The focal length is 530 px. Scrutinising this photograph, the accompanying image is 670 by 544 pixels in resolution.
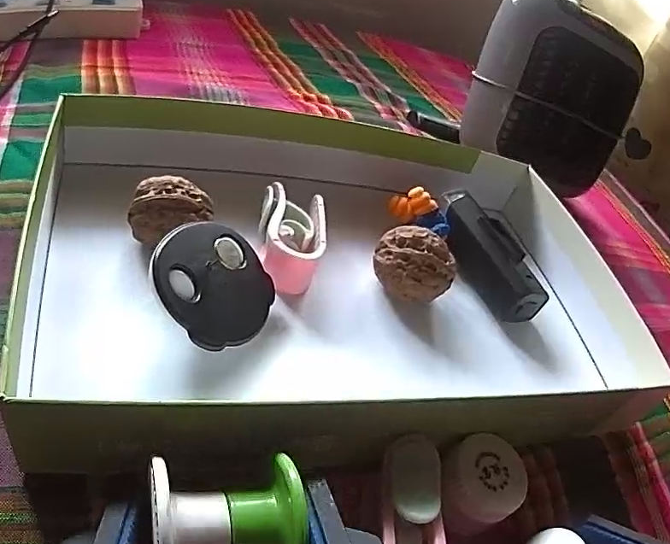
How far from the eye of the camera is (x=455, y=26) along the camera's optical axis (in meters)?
0.626

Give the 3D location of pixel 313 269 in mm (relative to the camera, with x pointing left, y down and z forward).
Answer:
(8, -1, 186)

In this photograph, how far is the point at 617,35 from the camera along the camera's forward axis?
0.936ft

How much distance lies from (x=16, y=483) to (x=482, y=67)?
0.322 meters

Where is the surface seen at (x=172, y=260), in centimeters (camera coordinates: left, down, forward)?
(4.7, -0.4, 14.8)

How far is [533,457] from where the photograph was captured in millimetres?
174

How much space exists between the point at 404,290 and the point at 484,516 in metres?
0.089

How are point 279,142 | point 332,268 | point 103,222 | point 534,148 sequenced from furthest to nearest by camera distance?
point 534,148 → point 279,142 → point 332,268 → point 103,222

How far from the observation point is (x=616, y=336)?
0.221 metres

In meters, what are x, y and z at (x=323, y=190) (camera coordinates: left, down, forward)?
(0.005, -0.039, 0.248)

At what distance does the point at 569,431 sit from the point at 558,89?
0.700 ft

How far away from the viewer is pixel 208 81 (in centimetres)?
31.4

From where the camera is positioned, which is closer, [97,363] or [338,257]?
[97,363]

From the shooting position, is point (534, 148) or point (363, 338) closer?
point (363, 338)

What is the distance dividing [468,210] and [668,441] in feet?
0.499

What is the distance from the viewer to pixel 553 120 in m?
0.309

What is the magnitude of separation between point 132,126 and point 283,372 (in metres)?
0.122

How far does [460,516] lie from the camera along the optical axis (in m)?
0.136

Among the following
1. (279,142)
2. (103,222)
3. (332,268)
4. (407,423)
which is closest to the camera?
(407,423)

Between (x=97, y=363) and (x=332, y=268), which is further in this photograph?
(x=332, y=268)

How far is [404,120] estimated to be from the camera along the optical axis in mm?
364

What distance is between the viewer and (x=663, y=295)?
0.332 metres

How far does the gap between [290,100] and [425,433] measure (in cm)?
24.0
